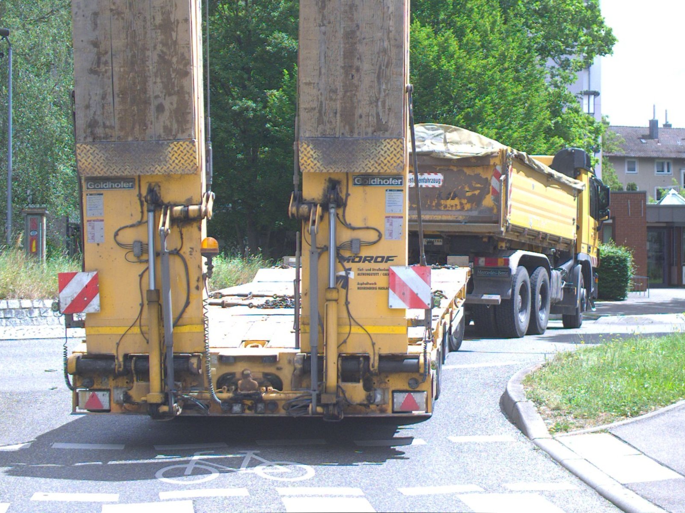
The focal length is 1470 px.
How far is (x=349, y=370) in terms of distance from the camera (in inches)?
386

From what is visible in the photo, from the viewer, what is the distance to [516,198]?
66.5ft

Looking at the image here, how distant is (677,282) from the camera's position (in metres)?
58.7

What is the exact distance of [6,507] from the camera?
824 centimetres

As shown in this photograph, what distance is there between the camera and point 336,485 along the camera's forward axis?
9184 millimetres

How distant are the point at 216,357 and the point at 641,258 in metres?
39.9

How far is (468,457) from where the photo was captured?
33.4ft

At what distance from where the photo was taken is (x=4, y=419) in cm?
1205

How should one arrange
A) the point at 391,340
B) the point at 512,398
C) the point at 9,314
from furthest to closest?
the point at 9,314
the point at 512,398
the point at 391,340

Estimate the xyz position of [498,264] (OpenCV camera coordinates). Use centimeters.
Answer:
(223, 12, 2086)

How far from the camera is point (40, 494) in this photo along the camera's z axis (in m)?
8.61

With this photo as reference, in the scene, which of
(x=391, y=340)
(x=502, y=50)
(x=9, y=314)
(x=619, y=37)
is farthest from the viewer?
(x=619, y=37)

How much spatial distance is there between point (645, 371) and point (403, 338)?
17.6ft

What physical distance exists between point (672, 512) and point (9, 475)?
414 cm

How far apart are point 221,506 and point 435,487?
148 centimetres

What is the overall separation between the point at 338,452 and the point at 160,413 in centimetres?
137

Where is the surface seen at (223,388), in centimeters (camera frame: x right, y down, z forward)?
(-82, 90, 1012)

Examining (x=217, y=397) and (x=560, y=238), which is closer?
(x=217, y=397)

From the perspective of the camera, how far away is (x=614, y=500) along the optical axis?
8.53 metres

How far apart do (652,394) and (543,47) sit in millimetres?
33587

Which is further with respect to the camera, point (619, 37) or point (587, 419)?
point (619, 37)

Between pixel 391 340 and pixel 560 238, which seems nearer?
pixel 391 340

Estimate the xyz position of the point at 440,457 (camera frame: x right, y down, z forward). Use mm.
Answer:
(674, 1370, 10066)
